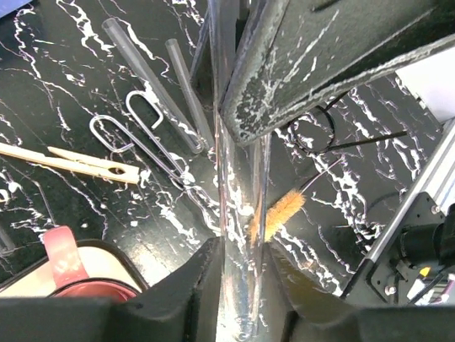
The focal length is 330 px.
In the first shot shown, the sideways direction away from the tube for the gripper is right.
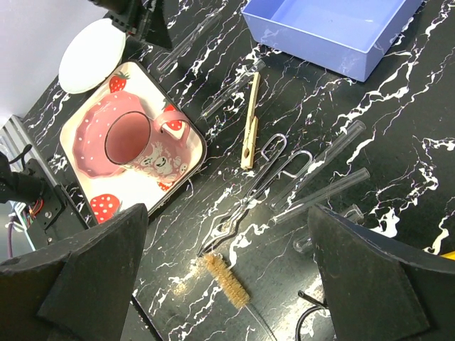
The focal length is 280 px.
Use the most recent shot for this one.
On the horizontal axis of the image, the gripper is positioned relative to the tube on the left.
